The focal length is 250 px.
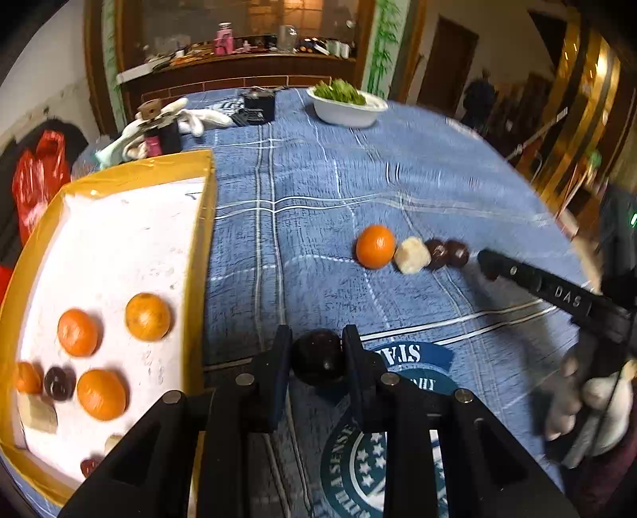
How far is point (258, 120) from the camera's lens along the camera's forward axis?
0.350 m

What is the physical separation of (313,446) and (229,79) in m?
1.238

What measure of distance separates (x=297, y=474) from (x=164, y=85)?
4.536 feet

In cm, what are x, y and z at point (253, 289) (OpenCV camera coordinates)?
(-4.6, 1.5, 17.2)

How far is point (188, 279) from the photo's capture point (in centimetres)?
12.7

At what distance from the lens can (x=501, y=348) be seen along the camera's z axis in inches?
6.28

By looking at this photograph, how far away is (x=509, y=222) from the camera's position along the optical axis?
0.277m

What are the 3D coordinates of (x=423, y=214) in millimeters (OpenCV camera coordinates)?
(118, -60, 250)

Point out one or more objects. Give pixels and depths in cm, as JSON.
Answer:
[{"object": "dark round fruit", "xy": [319, 357], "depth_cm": 10.6}, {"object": "yellow-rimmed tray", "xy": [207, 207], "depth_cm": 18.6}]

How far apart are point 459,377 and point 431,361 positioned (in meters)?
0.028

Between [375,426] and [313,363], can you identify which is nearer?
[375,426]

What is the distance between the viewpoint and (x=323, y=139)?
33.3 cm

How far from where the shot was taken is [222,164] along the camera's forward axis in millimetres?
267

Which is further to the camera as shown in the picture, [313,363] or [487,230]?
[487,230]

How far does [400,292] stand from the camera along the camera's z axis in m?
0.186

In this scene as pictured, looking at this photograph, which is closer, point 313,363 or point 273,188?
point 313,363

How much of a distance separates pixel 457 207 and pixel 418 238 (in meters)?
0.105

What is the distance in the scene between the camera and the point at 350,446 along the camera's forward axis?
0.115m
